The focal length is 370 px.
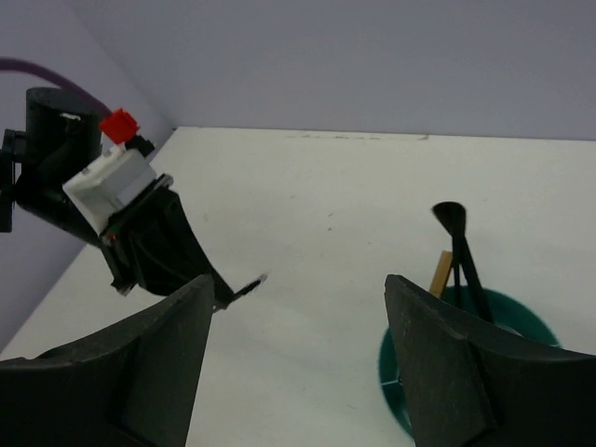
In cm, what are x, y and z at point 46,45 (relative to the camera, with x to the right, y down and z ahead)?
(-51.6, -36.4, 72.8)

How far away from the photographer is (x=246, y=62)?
65.3 centimetres

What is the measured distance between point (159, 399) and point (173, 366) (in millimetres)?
11

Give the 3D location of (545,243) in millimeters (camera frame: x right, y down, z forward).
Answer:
(284, 20, 424)

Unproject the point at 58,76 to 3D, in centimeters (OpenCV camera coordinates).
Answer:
(-51.0, -31.1, 75.5)

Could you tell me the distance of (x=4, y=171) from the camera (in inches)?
11.21

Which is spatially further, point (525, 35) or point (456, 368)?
point (525, 35)

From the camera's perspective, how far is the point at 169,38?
69.6 centimetres

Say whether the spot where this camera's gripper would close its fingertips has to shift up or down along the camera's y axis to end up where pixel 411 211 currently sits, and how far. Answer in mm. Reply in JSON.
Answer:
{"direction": "up", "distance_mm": 44}

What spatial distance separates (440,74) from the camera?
0.498 metres

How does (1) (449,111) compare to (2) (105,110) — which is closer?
(2) (105,110)

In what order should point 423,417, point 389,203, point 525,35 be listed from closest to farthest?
1. point 423,417
2. point 525,35
3. point 389,203

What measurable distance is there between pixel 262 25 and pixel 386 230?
0.373 metres

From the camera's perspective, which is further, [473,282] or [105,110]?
[473,282]

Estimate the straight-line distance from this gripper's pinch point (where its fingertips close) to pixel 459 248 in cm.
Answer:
21.7

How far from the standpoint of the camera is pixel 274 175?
2.258 feet

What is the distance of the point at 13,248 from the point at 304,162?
0.621 m

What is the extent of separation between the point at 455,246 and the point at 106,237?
287mm

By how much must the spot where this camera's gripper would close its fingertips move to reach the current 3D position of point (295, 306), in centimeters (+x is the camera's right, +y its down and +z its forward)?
(-0.8, 8.9, 36.2)

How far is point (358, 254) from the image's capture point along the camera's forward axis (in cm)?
51.8

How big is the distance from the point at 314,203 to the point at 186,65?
15.92 inches

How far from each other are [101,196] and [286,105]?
50.1 cm

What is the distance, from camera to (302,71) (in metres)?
0.609

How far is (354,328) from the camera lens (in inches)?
18.07

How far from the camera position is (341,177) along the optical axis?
0.616m

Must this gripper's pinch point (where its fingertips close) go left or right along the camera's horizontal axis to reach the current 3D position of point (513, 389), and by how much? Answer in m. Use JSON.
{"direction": "right", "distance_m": 0.036}

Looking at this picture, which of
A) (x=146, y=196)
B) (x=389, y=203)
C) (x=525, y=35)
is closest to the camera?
(x=146, y=196)
